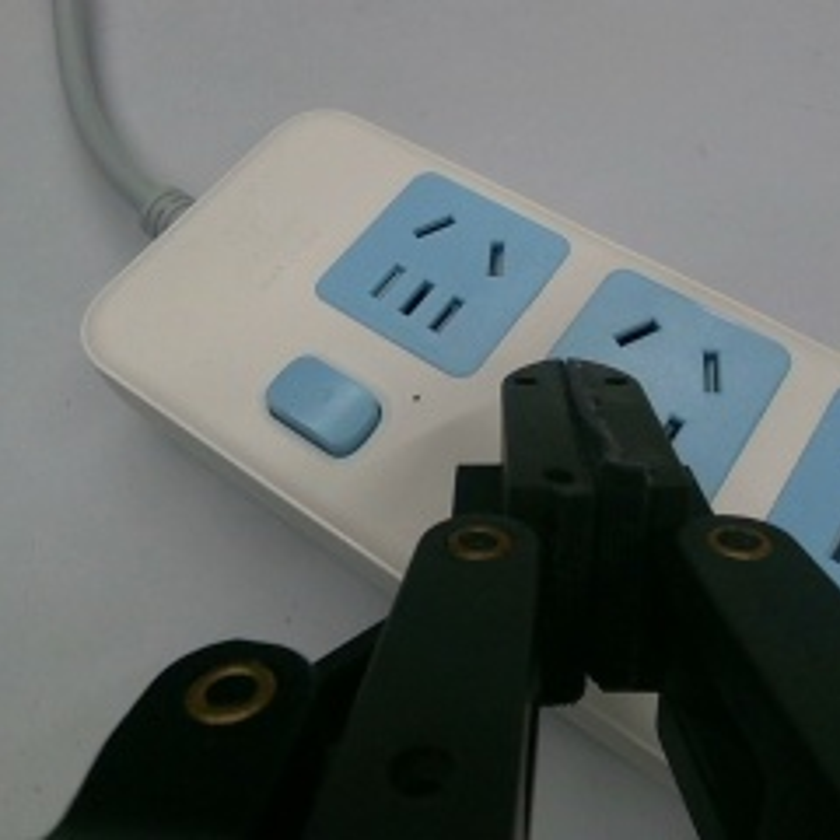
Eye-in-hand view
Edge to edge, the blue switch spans 0.01 m.
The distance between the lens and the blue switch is 0.12 m.
